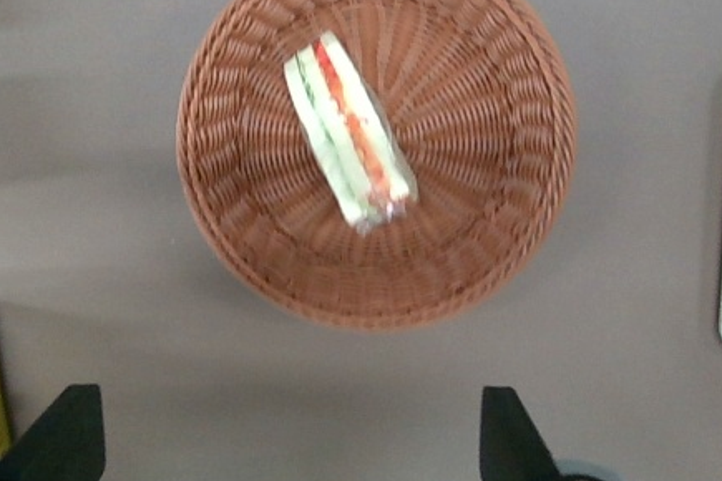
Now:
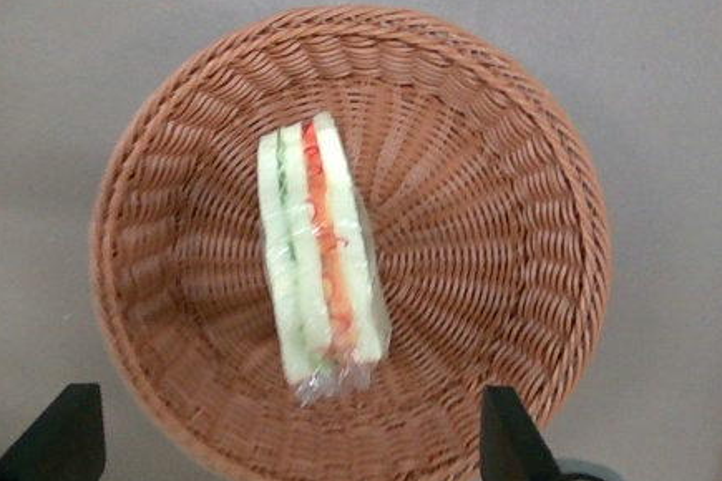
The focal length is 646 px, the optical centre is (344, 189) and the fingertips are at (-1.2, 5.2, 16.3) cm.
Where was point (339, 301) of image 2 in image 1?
[371, 160]
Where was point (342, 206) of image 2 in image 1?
[357, 96]
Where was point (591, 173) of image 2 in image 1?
[540, 25]
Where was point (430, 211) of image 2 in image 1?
[426, 87]
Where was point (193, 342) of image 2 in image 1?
[272, 234]
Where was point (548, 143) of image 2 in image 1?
[502, 11]
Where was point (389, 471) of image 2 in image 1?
[443, 292]
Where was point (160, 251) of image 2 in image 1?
[230, 171]
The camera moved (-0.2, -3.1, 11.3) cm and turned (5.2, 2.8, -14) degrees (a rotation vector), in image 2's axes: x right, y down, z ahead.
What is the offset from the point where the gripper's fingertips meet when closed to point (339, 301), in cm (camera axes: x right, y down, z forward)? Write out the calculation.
Match in image 1: (371, 160)
Lens distortion: small
Without the rotation = (371, 160) rotated by (-5.2, -2.8, 14) degrees = (339, 222)
Shift in y = 222 - 301 = -79 px
Pixels from centre = 222 - 189 = 33 px
Depth = (focal length × move down - pixels from centre × move ahead) / shift = (646 × (-3.1) - 33 × 11.3) / (-79) = (-2002.6 - 372.9) / (-79) = -2375.5 / (-79) = 30.1 cm
Right of the camera = (x - centre x) × depth / focal length = (339 - 344) × 30.1 / 646 = -0.2 cm
Down from the camera = (y - centre y) × depth / focal length = (301 - 189) × 30.1 / 646 = 5.2 cm
From the fingertips = (right, down, depth) - fingertips = (-0.2, 5.2, 30.1) - (-1.2, 5.2, 16.3) = (1.0, 0.0, 13.8) cm
Would the fingertips close on that exact spot? no
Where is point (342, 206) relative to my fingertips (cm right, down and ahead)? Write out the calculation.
Match in image 1: (357, 96)
Lens distortion: small
Without the rotation = (357, 96) rotated by (-5.2, -2.8, 14) degrees = (341, 157)
Shift in y = 157 - 206 = -49 px
Pixels from centre = 157 - 189 = -32 px
Depth = (focal length × move down - pixels from centre × move ahead) / shift = (646 × (-3.1) - (-32) × 11.3) / (-49) = (-2002.6 - (-361.6)) / (-49) = -1641 / (-49) = 33.5 cm
Right of the camera = (x - centre x) × depth / focal length = (342 - 344) × 33.5 / 646 = -0.1 cm
Down from the camera = (y - centre y) × depth / focal length = (206 - 189) × 33.5 / 646 = 0.9 cm
From the fingertips = (right, down, depth) - fingertips = (-0.1, 0.9, 33.5) - (-1.2, 5.2, 16.3) = (1.1, -4.3, 17.2) cm
Would the fingertips close on that exact spot? no
